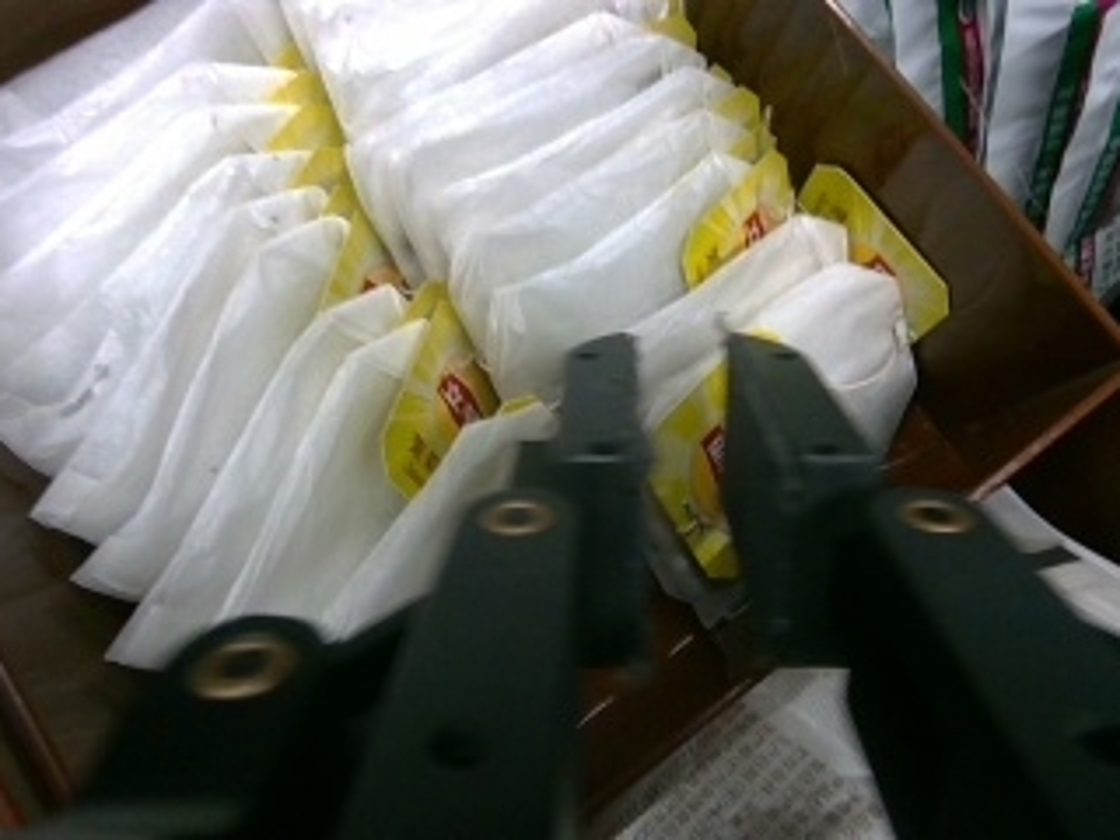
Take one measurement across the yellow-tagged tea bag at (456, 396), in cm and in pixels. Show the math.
Actual size ≈ 1.4 cm
Endpoints: (403, 386), (499, 405)
Apparent size = √((499 − 403)² + (405 − 386)²) = 98 px
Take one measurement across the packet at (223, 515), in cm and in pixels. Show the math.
Actual size ≈ 5.4 cm
Endpoints: (131, 662), (361, 298)
Apparent size = √((361 − 131)² + (662 − 298)²) = 431 px
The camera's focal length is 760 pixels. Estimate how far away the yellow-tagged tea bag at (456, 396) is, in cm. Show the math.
Depth = focal length × actual size / apparent size = 760 × 1.4 / 98 = 10.9 cm
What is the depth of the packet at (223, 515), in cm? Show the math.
Depth = focal length × actual size / apparent size = 760 × 5.4 / 431 = 9.5 cm
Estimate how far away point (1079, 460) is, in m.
0.108
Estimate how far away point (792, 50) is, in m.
0.118
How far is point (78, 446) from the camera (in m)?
0.096
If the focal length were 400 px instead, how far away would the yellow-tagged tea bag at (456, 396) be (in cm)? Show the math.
Depth = focal length × actual size / apparent size = 400 × 1.4 / 98 = 5.7 cm
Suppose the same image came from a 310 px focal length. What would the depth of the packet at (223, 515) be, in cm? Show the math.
Depth = focal length × actual size / apparent size = 310 × 5.4 / 431 = 3.9 cm
